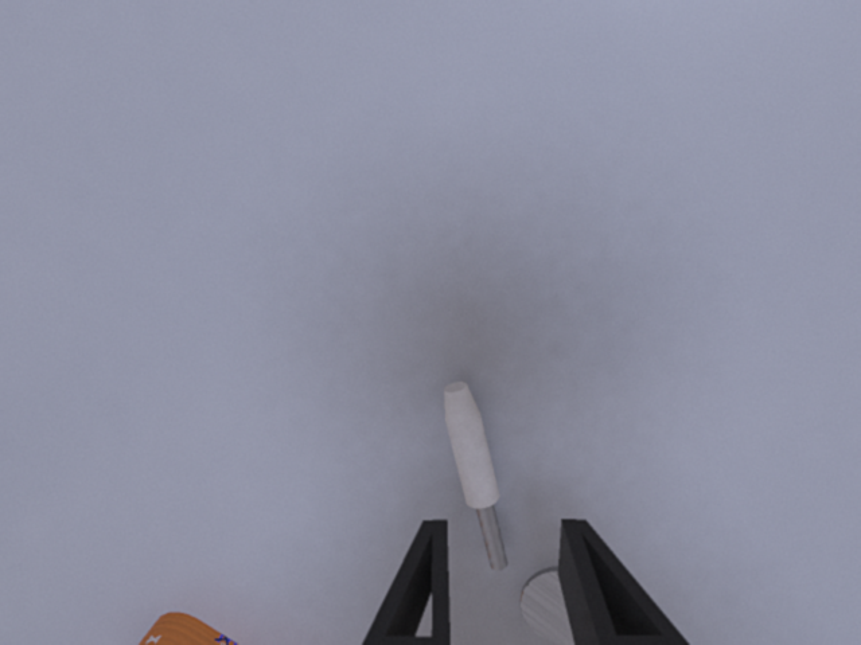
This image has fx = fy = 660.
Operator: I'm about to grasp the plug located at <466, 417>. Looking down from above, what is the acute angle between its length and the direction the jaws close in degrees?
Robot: 77
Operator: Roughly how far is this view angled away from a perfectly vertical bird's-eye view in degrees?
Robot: 24
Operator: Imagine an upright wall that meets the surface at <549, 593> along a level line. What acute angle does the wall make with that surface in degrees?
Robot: 90
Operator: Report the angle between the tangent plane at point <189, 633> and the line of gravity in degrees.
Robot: 0
